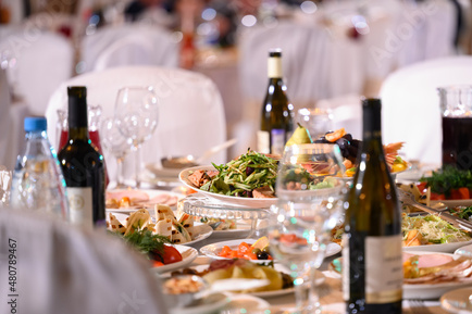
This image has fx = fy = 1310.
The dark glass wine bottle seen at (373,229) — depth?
The dark glass wine bottle seen at (373,229) sits about 172.9 centimetres away.
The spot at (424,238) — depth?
The spot at (424,238) sits about 203.6 centimetres away.
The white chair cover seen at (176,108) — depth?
The white chair cover seen at (176,108) sits about 328.3 centimetres away.
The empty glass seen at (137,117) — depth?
The empty glass seen at (137,117) sits about 260.1 centimetres away.
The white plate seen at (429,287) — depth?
The white plate seen at (429,287) sits about 177.0 centimetres away.
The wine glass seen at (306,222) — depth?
The wine glass seen at (306,222) sits about 171.0 centimetres away.
